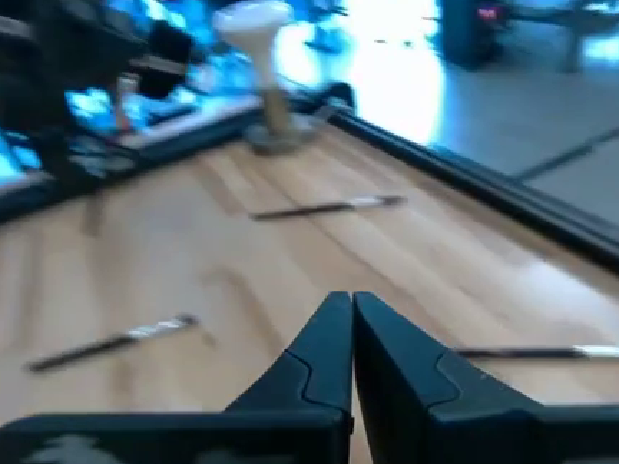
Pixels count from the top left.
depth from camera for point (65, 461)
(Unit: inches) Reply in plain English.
Looking through the camera, point (65, 461) is about 1.3 in away.
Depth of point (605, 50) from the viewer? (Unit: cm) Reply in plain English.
The camera is separated from point (605, 50) by 310.1 cm.
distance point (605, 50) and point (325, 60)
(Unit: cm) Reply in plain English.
Point (605, 50) and point (325, 60) are 220.6 cm apart.
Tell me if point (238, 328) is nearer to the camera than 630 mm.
Yes.
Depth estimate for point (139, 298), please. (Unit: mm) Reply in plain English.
The range from the camera to point (139, 298) is 420 mm.
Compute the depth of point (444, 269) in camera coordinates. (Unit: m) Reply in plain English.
The estimated depth of point (444, 269) from the camera is 0.374 m.
